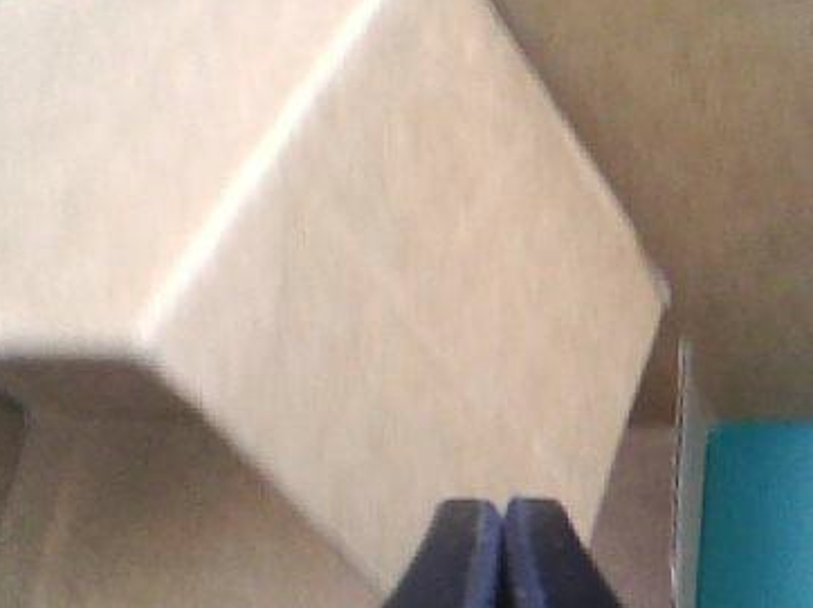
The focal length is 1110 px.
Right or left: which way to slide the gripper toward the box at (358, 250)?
That's left.
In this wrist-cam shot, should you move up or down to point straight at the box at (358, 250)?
Camera frame says up.
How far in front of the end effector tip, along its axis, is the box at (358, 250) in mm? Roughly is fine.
Looks like 75 millimeters.
